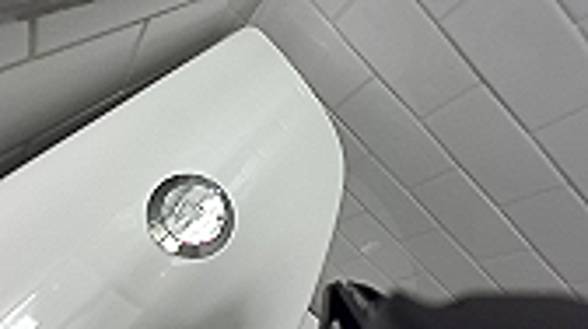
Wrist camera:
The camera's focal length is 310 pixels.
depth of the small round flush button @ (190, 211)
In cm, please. That's 21.2 centimetres.
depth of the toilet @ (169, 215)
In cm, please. That's 20.3 centimetres.
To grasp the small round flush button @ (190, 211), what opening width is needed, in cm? Around 5.6 centimetres, I'd say.
